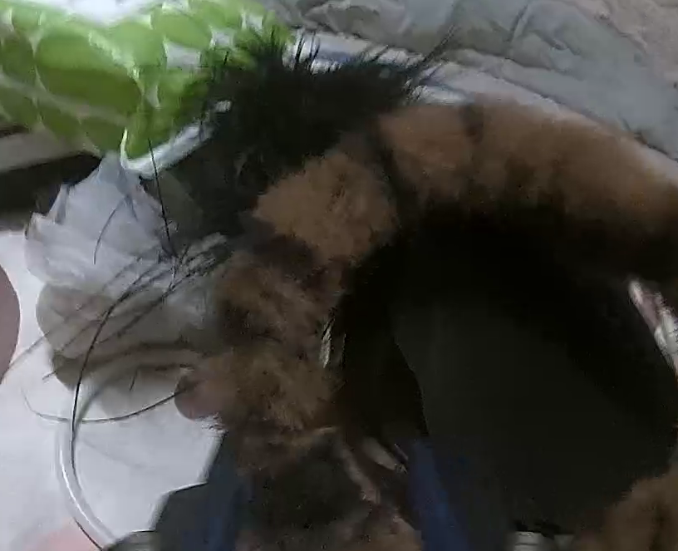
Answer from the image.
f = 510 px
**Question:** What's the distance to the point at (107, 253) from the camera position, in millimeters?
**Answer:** approx. 135 mm

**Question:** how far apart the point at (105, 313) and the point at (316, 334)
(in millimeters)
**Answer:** approx. 71 mm

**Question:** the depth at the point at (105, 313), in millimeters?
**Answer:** approx. 138 mm

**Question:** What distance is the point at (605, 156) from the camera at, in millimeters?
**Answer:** approx. 116 mm

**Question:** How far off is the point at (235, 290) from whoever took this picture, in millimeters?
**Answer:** approx. 105 mm

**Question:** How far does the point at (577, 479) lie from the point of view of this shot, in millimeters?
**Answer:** approx. 115 mm

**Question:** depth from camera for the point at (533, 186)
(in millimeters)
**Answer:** approx. 117 mm

